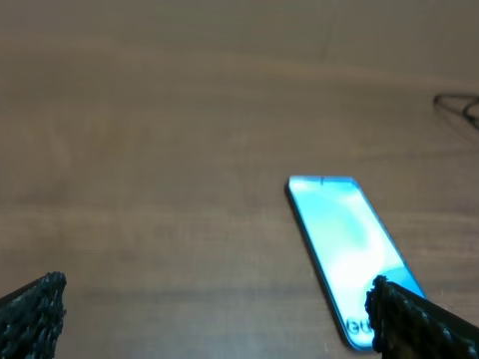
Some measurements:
* **the phone horizontal offset from tool tip (mm):** right: 108
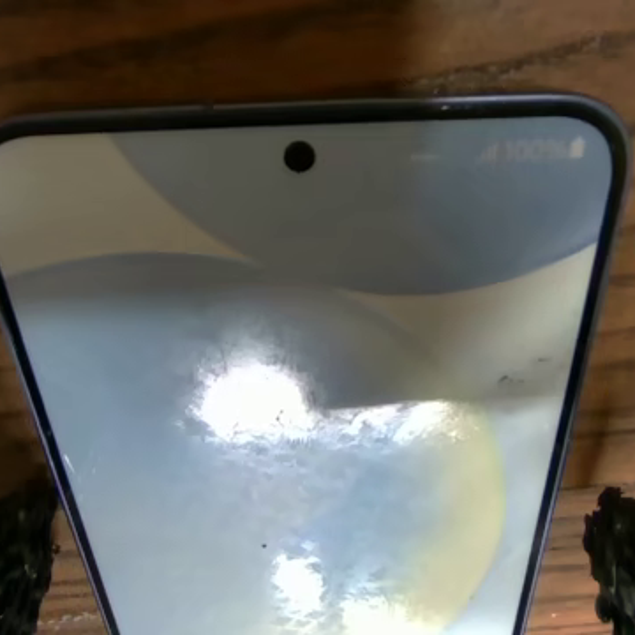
* **the phone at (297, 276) horizontal offset from tool tip (mm):** left: 3
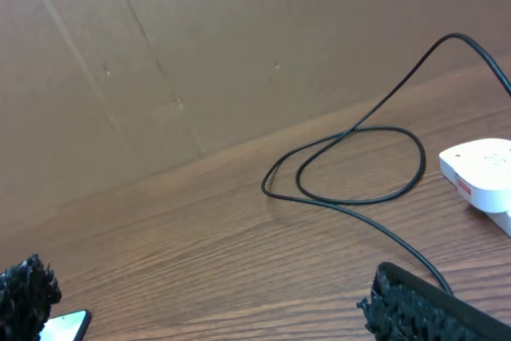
* **the white adapter horizontal offset from tool tip (mm):** right: 214
